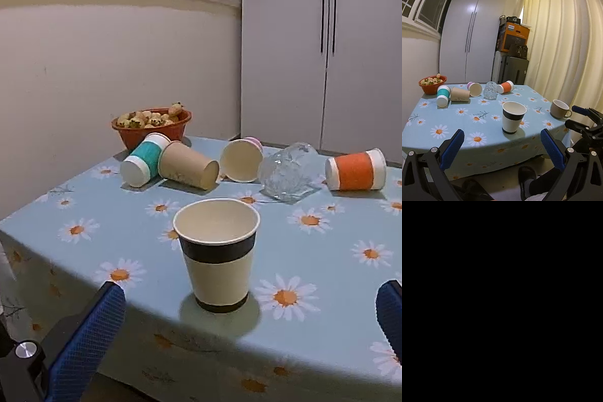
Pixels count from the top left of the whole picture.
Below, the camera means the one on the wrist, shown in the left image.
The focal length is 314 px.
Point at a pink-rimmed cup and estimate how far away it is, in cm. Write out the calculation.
Position in the image: (242, 159)
Opposite edges: (241, 138), (241, 182)
Apparent size = 182 − 138 = 44 px
Physical size ≈ 7.6 cm
Depth = focal length × physical size ÷ apparent size = 314 × 7.6 ÷ 44 = 54.2 cm
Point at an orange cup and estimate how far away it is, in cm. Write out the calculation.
Position in the image: (356, 169)
Opposite edges: (354, 153), (357, 191)
Apparent size = √((357 − 354)² + (191 − 153)²) = 38 px
Physical size ≈ 6.3 cm
Depth = focal length × physical size ÷ apparent size = 314 × 6.3 ÷ 38 = 52.1 cm
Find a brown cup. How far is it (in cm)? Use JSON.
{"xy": [187, 171], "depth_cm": 49.9}
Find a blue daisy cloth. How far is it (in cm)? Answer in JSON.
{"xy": [354, 237], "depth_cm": 39.7}
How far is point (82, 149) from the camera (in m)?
0.87
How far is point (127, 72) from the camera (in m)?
0.98
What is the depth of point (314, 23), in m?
1.49
